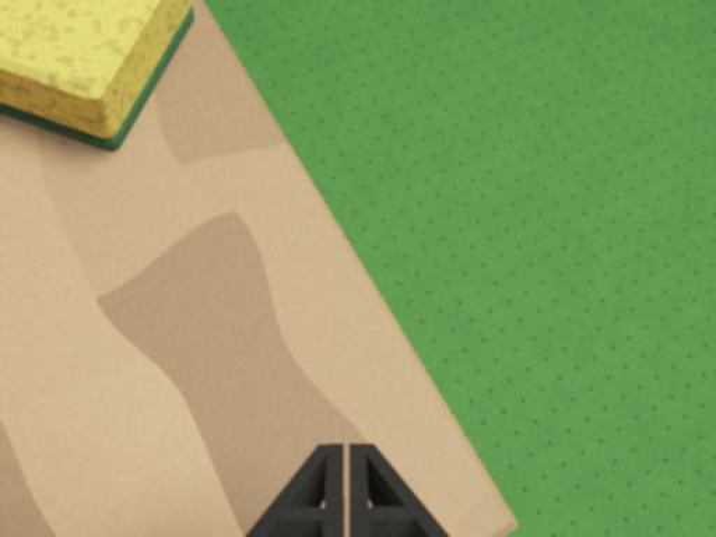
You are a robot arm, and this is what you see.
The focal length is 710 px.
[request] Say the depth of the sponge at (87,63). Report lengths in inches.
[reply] ~7.0 inches
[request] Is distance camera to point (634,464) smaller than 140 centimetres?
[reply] yes
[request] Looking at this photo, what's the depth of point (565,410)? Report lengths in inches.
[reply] ~41.0 inches
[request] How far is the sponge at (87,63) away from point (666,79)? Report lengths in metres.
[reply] ~1.349 metres
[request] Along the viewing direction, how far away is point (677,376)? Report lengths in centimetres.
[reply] ~108.5 centimetres
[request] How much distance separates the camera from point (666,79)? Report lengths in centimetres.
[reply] ~132.4 centimetres
